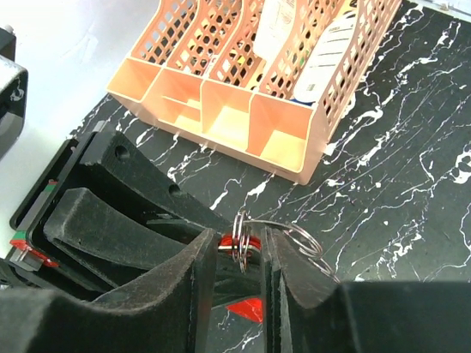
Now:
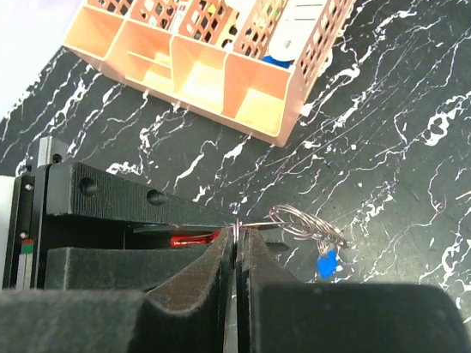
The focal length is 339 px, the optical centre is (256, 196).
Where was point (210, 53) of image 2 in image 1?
[237, 95]
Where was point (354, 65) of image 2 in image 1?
[377, 107]
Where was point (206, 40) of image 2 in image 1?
[234, 85]
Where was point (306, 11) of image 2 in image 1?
[329, 58]
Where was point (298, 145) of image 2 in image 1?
[322, 183]
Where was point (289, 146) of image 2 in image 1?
[312, 184]
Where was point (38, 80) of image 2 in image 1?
[81, 124]
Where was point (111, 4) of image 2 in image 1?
[151, 58]
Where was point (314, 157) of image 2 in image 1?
[337, 194]
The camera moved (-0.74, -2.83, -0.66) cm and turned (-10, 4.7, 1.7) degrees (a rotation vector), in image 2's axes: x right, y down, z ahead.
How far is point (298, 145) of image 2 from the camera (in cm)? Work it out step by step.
Match in image 1: (322, 183)
Lens distortion: small
Without the rotation = (322, 183) rotated by (10, -4.7, -1.7) degrees = (293, 122)
Parallax in y = 122 - 145 = -23 px
Pixels from centre = 122 - 196 = -74 px
Depth = (focal length · move down - pixels from centre · move ahead) / parallax = (339 · (-2.83) - (-74) · (-0.66)) / (-23) = (-959.37 - 48.84) / (-23) = -1008.21 / (-23) = 43.8 cm
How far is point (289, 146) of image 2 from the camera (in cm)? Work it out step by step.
Match in image 1: (312, 184)
Lens distortion: small
Without the rotation = (312, 184) rotated by (10, -4.7, -1.7) degrees = (283, 123)
Parallax in y = 123 - 146 = -23 px
Pixels from centre = 123 - 196 = -73 px
Depth = (focal length · move down - pixels from centre · move ahead) / parallax = (339 · (-2.83) - (-73) · (-0.66)) / (-23) = (-959.37 - 48.18) / (-23) = -1007.55 / (-23) = 43.8 cm
